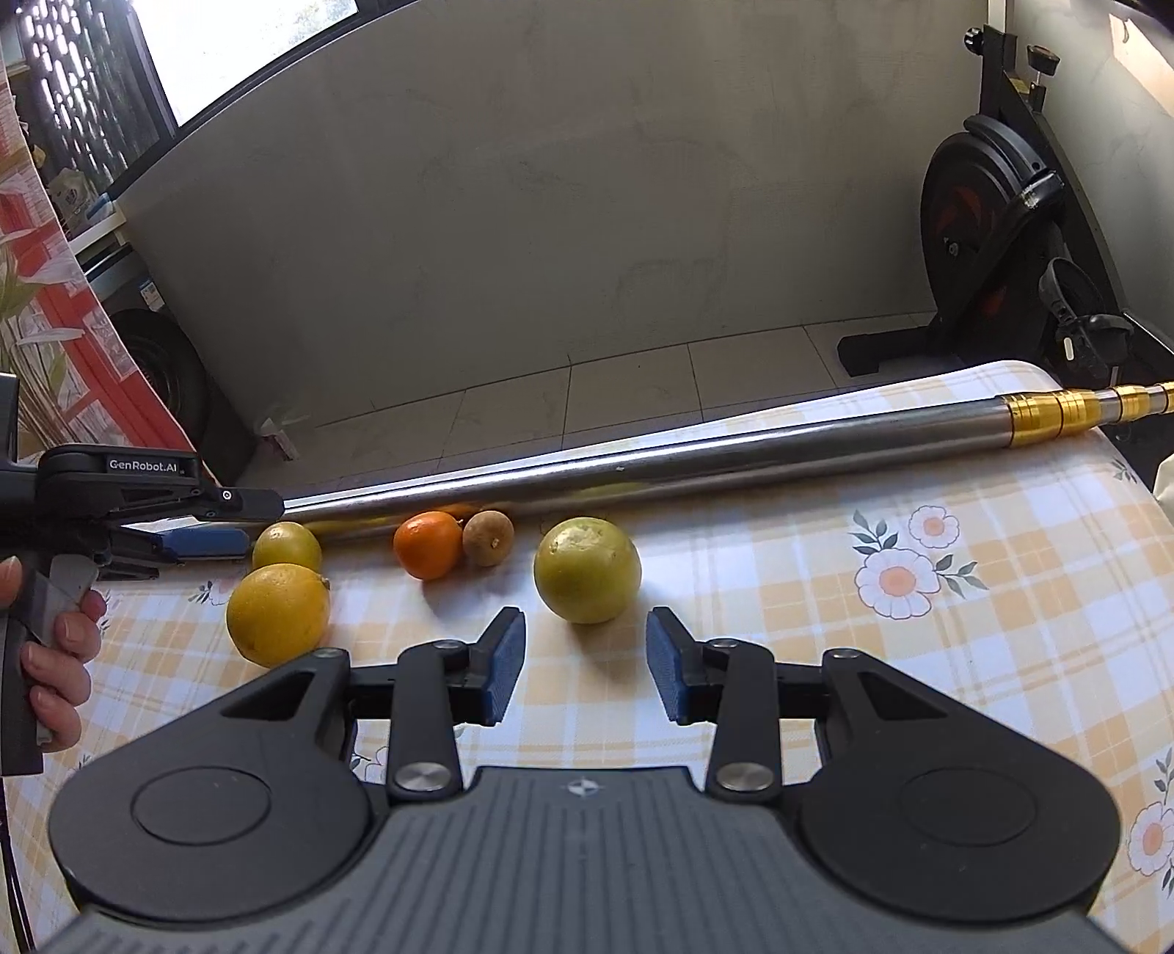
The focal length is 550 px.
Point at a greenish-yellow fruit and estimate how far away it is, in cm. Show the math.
Pixel: (588, 569)
Endpoints: (533, 570), (641, 570)
Size in pixels = 641 - 533 = 108 px
Real size ≈ 4.7 cm
Distance from the camera = focal length · real size / size in pixels = 550 · 4.7 / 108 = 23.9 cm
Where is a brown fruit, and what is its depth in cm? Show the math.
Pixel: (489, 538)
Endpoints: (488, 510), (488, 567)
Size in pixels = 567 - 510 = 57 px
Real size ≈ 3.0 cm
Distance from the camera = focal length · real size / size in pixels = 550 · 3.0 / 57 = 28.9 cm
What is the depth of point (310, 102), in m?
0.905
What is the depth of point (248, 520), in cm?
25.4
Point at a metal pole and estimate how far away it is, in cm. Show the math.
Pixel: (661, 470)
Endpoints: (728, 435), (735, 486)
Size in pixels = √((735 - 728)² + (486 - 435)²) = 51 px
Real size ≈ 2.6 cm
Distance from the camera = focal length · real size / size in pixels = 550 · 2.6 / 51 = 28.0 cm
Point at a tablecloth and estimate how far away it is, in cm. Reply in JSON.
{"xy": [954, 661], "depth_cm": 17.6}
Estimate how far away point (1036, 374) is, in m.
0.275
